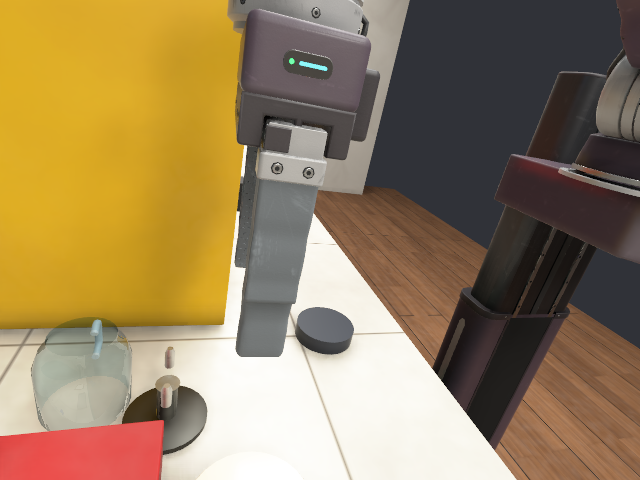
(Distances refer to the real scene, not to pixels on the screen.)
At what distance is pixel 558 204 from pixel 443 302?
7.537ft

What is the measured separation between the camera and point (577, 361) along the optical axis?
2.31m

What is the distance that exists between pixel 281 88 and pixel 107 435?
0.32 m

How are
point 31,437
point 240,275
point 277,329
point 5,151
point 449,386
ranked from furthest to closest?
point 449,386, point 240,275, point 5,151, point 31,437, point 277,329

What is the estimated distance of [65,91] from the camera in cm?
38.1

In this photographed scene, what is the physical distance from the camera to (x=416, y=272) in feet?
10.13

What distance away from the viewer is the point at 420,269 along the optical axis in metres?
3.16

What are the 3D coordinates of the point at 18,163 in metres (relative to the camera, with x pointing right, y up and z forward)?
(-0.323, 0.082, 0.396)

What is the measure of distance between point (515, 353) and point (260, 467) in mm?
710

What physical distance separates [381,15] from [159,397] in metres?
4.82

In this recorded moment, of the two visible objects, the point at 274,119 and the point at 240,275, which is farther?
the point at 240,275

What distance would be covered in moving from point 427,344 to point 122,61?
2.13 metres

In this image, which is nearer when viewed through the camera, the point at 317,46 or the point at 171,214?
the point at 317,46

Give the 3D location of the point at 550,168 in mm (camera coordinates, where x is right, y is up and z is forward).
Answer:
(335, 104, 536)

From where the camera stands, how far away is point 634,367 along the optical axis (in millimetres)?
2379

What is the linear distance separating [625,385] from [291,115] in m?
2.87

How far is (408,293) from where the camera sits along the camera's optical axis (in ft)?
8.90

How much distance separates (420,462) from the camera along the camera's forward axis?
0.41 meters

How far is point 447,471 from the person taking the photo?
1.321ft

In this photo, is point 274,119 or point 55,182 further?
point 55,182

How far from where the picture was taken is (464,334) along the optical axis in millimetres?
807

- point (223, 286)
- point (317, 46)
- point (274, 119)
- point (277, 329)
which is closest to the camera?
point (317, 46)

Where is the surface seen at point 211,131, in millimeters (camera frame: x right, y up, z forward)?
(-129, 129, 438)
